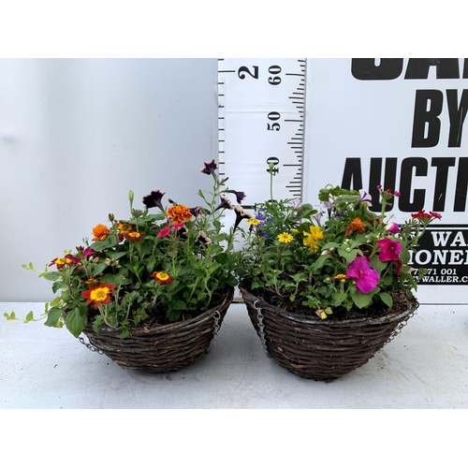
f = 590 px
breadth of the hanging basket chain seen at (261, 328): 1 cm
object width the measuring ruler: 21 cm
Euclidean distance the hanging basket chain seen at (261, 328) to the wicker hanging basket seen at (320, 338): 13 cm
